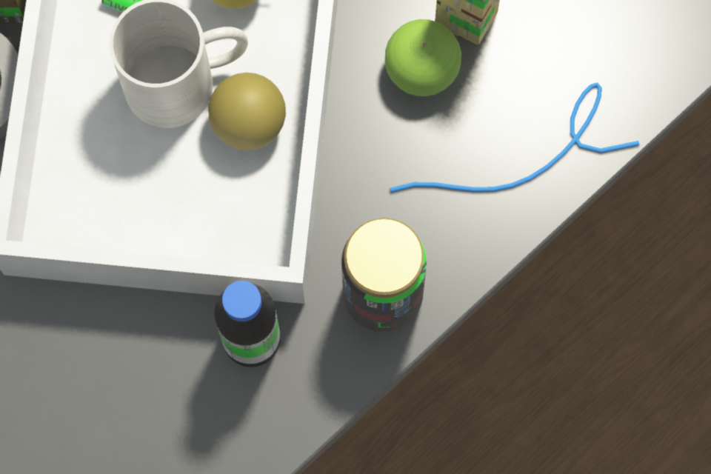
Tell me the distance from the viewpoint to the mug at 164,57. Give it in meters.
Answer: 1.87 m
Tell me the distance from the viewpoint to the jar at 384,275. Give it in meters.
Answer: 1.68 m
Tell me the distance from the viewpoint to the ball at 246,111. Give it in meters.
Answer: 1.79 m
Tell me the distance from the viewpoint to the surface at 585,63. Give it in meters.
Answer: 1.87 m
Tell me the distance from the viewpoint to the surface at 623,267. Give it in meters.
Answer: 2.75 m
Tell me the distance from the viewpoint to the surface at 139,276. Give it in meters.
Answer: 1.78 m
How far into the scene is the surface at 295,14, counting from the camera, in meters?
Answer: 1.88 m
